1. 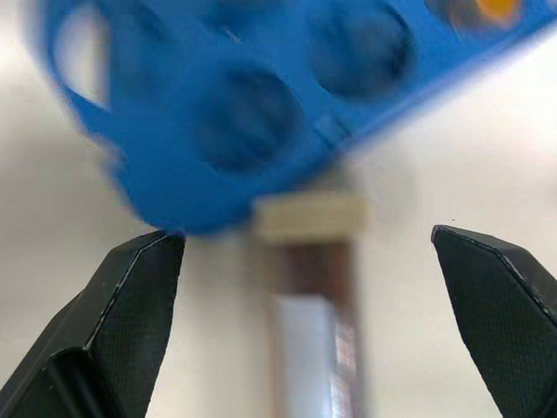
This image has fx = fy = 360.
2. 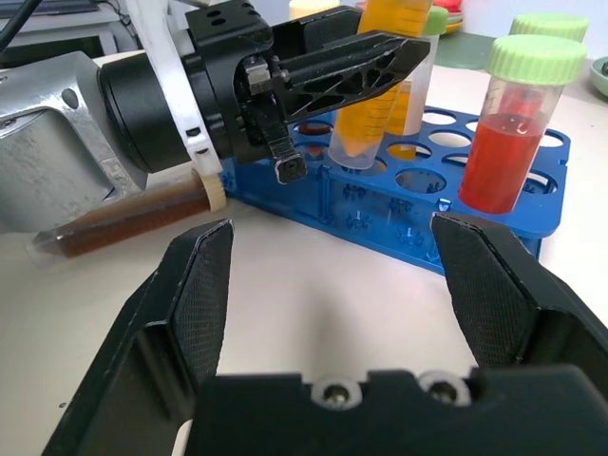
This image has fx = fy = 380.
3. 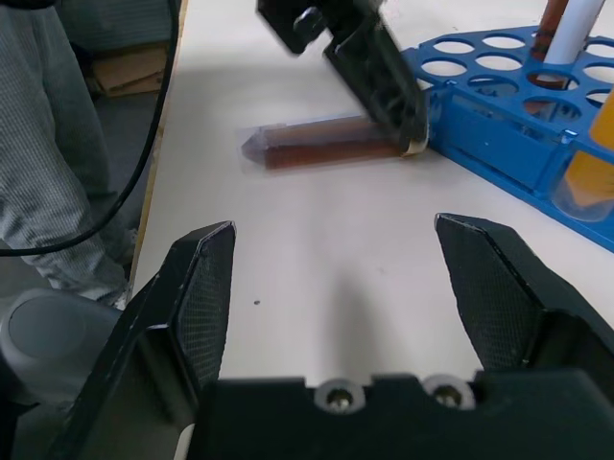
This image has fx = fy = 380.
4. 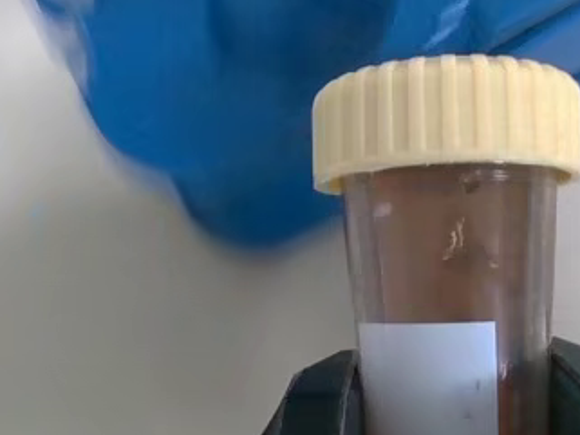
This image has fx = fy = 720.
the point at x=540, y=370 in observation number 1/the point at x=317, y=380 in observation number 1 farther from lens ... the point at x=317, y=380 in observation number 1
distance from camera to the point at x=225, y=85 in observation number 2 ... 14.0 centimetres
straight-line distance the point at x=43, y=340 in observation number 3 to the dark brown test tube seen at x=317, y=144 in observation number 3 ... 27.9 centimetres
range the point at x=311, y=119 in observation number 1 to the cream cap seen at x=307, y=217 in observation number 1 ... 2.9 centimetres
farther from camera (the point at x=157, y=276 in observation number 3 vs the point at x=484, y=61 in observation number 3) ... the point at x=484, y=61 in observation number 3
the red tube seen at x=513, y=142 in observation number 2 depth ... 15.4 centimetres
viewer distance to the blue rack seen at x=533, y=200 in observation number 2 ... 18.5 centimetres
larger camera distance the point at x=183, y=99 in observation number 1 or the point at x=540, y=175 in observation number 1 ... the point at x=540, y=175 in observation number 1
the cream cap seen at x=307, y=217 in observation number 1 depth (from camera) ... 10.9 centimetres
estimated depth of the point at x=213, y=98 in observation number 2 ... 14.3 centimetres
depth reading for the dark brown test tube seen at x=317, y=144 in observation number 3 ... 21.2 centimetres
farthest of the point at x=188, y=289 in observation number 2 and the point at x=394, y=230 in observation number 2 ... the point at x=394, y=230 in observation number 2
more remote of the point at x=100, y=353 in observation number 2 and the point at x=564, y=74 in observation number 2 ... the point at x=564, y=74 in observation number 2
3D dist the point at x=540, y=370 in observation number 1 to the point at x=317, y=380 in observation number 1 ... 5.9 centimetres
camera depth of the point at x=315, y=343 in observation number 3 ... 15.1 centimetres
